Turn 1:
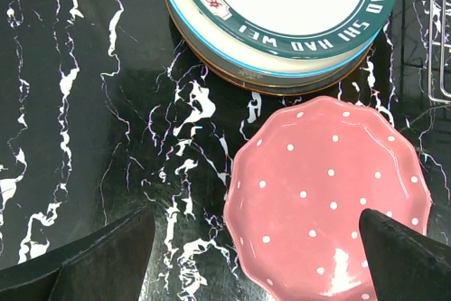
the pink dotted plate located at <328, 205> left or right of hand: Right
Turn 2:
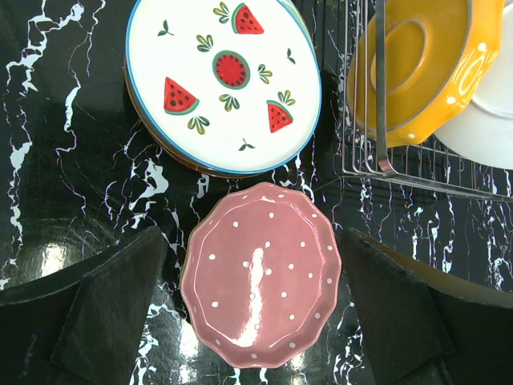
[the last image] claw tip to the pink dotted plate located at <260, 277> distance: 21.1 cm
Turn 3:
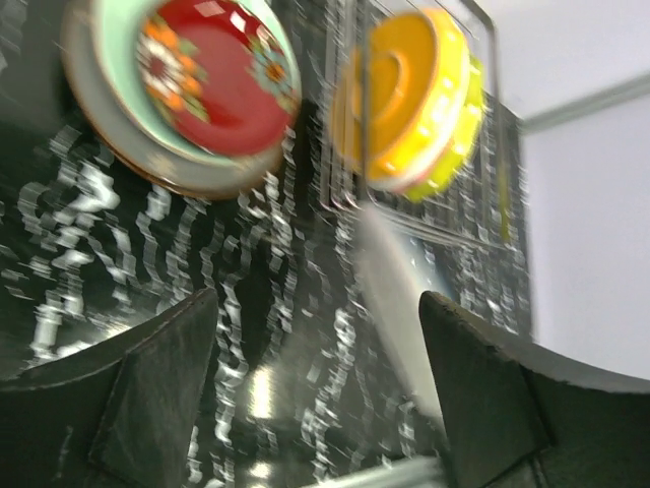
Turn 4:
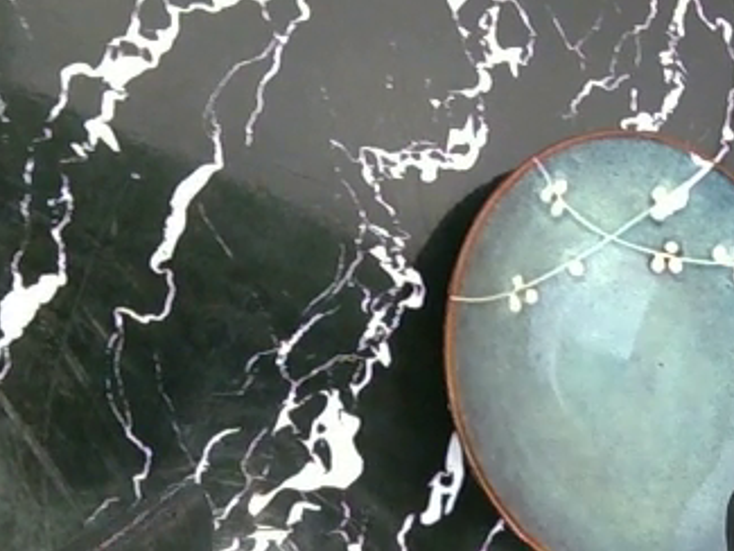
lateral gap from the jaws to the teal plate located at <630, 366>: Right 7.0 cm
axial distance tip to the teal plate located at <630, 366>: 20.4 cm
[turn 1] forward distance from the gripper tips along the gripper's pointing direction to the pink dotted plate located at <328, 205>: 10.6 cm
